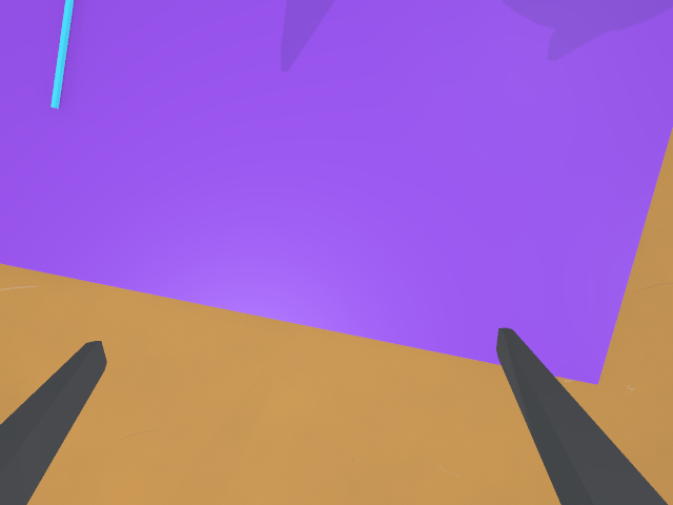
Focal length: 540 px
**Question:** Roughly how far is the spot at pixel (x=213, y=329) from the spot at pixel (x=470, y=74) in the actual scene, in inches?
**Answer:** Close to 6.2in.

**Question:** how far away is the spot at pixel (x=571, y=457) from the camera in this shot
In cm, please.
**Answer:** Close to 7.9cm.

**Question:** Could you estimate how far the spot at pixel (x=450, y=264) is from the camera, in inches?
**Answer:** About 9.3in from the camera.

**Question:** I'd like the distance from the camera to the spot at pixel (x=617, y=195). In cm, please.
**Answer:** The camera is 23.1cm from the spot at pixel (x=617, y=195).

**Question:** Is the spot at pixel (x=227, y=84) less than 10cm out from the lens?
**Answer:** Nope

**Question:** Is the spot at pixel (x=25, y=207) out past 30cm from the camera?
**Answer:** Nope

